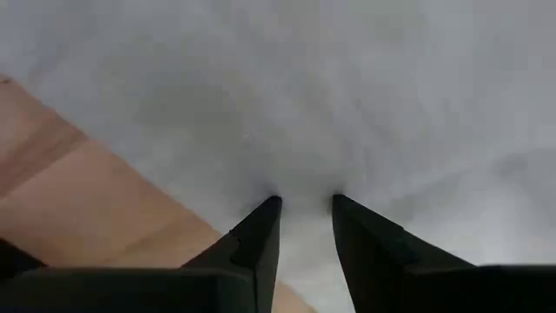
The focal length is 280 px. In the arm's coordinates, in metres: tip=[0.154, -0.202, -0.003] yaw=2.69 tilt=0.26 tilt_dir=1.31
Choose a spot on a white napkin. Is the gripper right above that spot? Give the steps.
White napkin: pixel (365, 96)
Going straight down, the gripper lands at: (305, 203)
Gap right in the image: about 0.017 m
Gap up in the image: about 0.044 m
Image right, in the arm's axes = (cos(yaw), sin(yaw)) = (cos(2.69), sin(2.69)) = (-0.900, 0.436)
Image up, in the arm's axes = (-sin(yaw), cos(yaw)) = (-0.436, -0.900)
Move = gap right * image right + gap up * image up = 0.017 * (-0.900, 0.436) + 0.044 * (-0.436, -0.900) = (-0.034, -0.032) m
New position = tip + move = (0.154, -0.202) + (-0.034, -0.032) = (0.120, -0.234) m
Length of the move = sqrt((-0.034)^2 + (-0.032)^2) = 0.047 m
Lined up (within 0.02 m)? 0.047 >= 0.02, so no
